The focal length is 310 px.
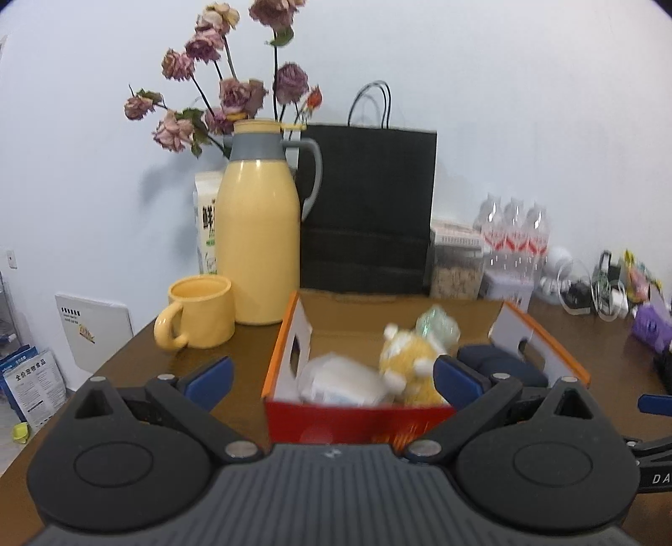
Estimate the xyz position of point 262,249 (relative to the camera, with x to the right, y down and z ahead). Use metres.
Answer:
(-0.105, -0.046, 0.450)

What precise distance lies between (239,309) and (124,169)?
587 mm

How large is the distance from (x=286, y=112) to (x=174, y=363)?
548 mm

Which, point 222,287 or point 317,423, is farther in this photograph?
point 222,287

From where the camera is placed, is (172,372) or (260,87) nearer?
(172,372)

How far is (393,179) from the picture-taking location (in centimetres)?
54.0

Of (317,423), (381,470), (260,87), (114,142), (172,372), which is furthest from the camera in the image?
(114,142)

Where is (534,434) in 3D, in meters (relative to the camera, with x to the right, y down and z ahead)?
(0.047, 0.036, 0.056)

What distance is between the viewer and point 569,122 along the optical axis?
53.8cm

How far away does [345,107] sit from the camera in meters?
0.60

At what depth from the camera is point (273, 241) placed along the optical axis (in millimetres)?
455

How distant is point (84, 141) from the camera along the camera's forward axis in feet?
2.14

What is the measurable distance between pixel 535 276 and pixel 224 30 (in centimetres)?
84.0

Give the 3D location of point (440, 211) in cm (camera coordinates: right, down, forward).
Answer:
(23.5, -15.4, 65.7)

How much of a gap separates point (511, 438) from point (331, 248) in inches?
21.48

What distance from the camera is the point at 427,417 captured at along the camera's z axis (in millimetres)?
231

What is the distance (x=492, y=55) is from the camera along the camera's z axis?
20.21 inches

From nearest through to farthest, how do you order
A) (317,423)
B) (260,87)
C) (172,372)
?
(317,423) < (172,372) < (260,87)

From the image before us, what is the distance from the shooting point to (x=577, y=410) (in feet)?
0.22

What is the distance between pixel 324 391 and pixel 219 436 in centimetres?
22.8

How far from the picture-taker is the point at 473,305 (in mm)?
443

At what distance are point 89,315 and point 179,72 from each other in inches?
34.13
